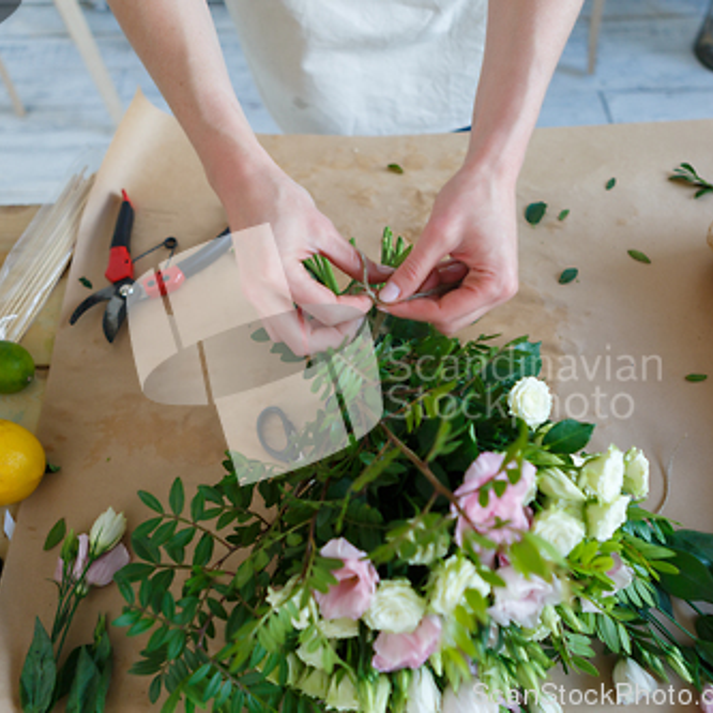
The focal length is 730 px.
- How far away from the viewer does the lime at (3,367) sit, in m?
- Approx. 0.640m
- Work out how far the lime at (3,367) is from the pruning shears at (150,281). [m]
- Approx. 0.151m
